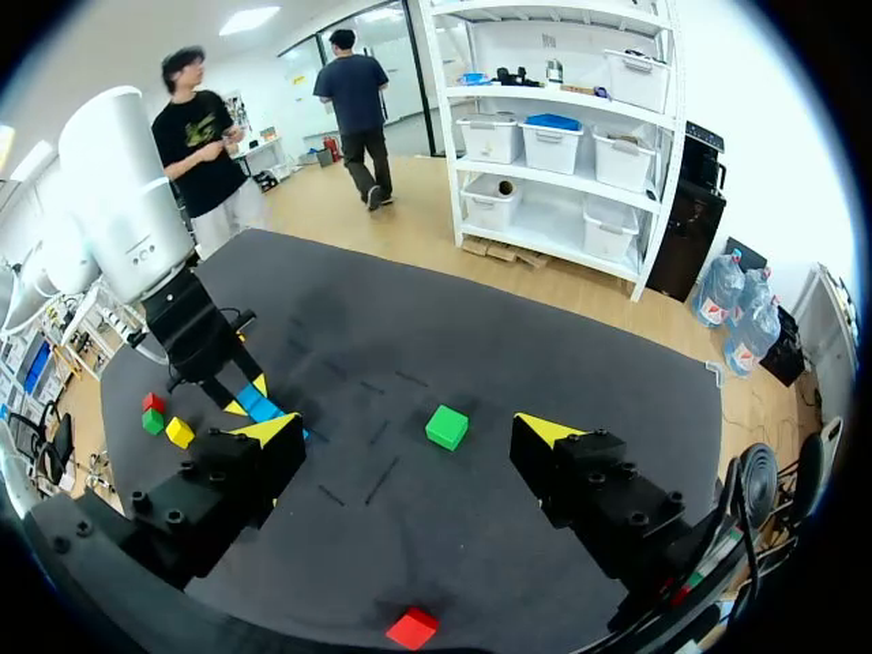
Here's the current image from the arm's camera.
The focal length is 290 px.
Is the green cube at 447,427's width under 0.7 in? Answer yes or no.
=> No.
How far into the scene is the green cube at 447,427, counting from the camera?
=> Roughly 10.0 in.
